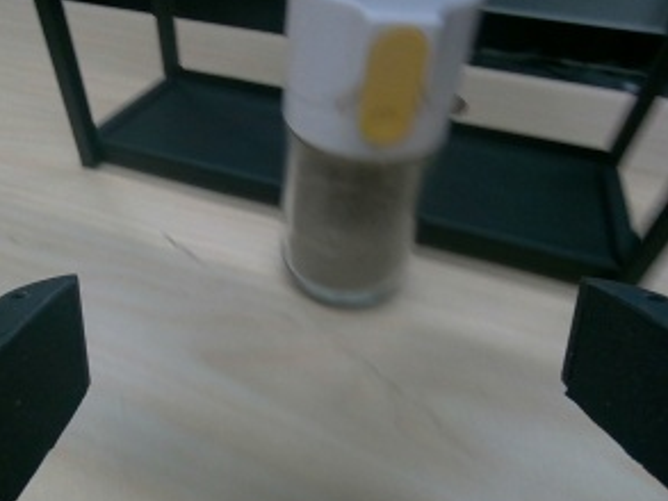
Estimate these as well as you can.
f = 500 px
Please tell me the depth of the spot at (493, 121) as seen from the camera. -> around 33.0 centimeters
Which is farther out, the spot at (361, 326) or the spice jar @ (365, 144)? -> the spot at (361, 326)
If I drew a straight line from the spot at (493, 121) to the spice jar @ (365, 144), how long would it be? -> around 20.6 centimeters
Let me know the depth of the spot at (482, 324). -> around 20.4 centimeters
